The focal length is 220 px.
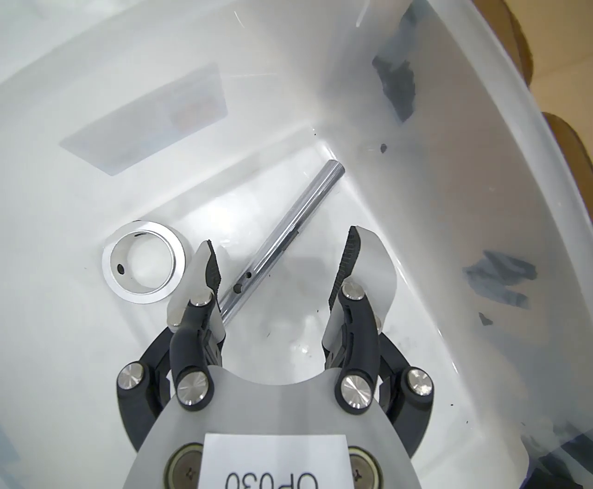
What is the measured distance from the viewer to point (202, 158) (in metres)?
0.146

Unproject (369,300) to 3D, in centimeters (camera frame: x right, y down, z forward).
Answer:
(3.1, 2.0, 8.2)

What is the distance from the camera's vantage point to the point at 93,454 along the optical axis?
0.141 meters

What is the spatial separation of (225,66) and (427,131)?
138mm

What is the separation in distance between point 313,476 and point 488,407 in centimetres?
18.0

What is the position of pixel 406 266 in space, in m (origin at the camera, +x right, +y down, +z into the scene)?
(0.082, 0.014, 0.150)

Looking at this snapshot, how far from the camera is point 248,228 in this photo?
0.488ft

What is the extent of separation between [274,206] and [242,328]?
0.268ft

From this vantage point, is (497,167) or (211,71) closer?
(497,167)

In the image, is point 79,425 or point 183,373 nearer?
point 183,373

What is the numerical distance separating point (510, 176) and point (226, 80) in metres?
0.164

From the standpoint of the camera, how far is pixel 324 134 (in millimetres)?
150

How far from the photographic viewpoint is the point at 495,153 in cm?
6.8

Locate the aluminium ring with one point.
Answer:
[178,268]

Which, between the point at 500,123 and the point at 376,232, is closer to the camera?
the point at 500,123

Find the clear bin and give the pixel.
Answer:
[463,184]

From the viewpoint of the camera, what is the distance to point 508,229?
0.254 ft

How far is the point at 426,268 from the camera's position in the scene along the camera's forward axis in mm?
135

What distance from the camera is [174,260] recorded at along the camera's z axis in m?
0.138
